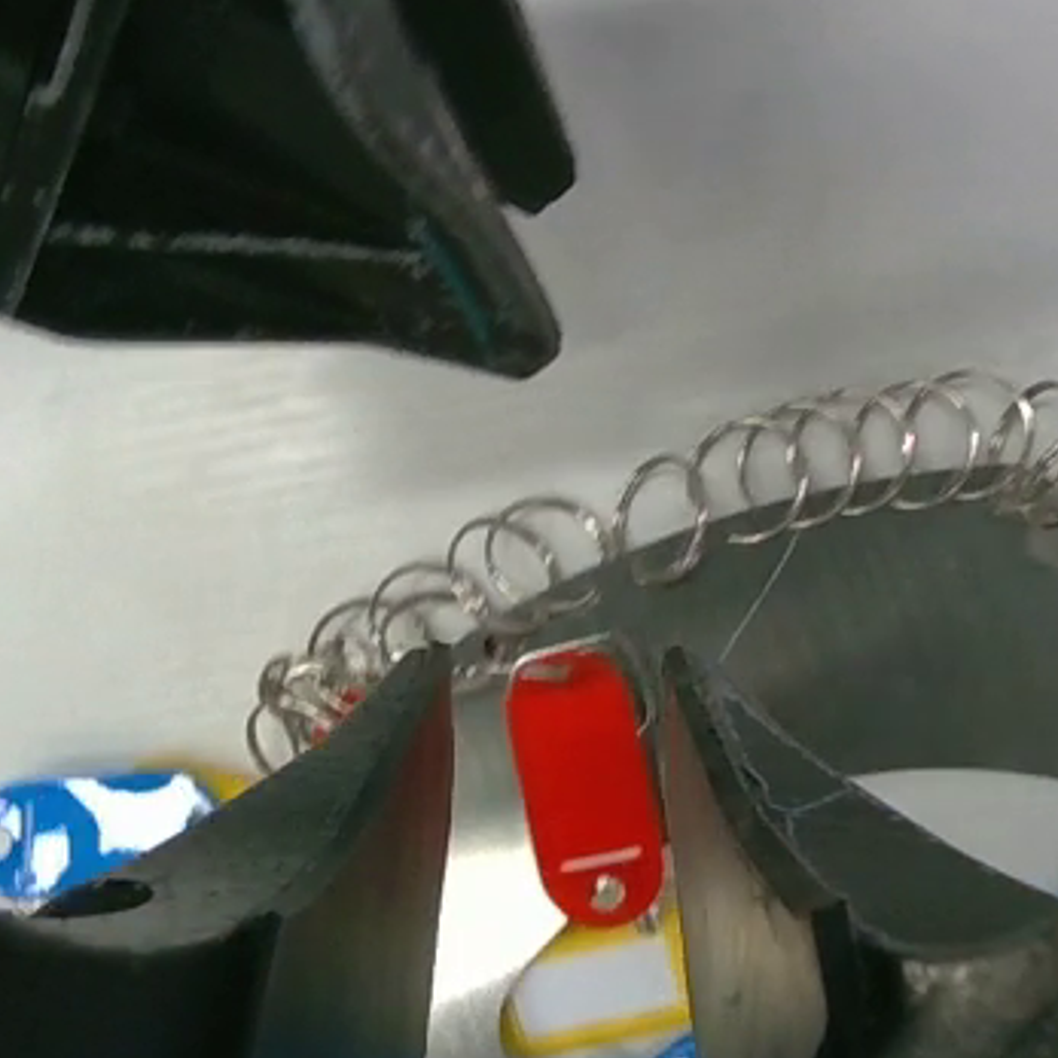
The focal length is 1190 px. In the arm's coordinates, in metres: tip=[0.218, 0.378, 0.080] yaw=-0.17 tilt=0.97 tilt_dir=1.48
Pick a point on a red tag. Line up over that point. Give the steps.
Red tag: pixel (586, 794)
Where the gripper would land: (602, 656)
Offset right in the image: about -0.003 m
Offset up in the image: about -0.024 m
Image right, in the arm's axes = (cos(yaw), sin(yaw)) = (cos(-0.17), sin(-0.17)) = (0.986, -0.169)
Image up, in the arm's axes = (-sin(yaw), cos(yaw)) = (0.169, 0.986)
Move = offset right * image right + offset up * image up = -0.003 * (0.986, -0.169) + (-0.024) * (0.169, 0.986) = (-0.007, -0.023) m
Target = tip + move = (0.218, 0.378) + (-0.007, -0.023) = (0.211, 0.355) m
Length of the move = sqrt((-0.007)^2 + (-0.023)^2) = 0.024 m
Lined up to begin with (within 0.02 m)? 0.024 >= 0.02, so no
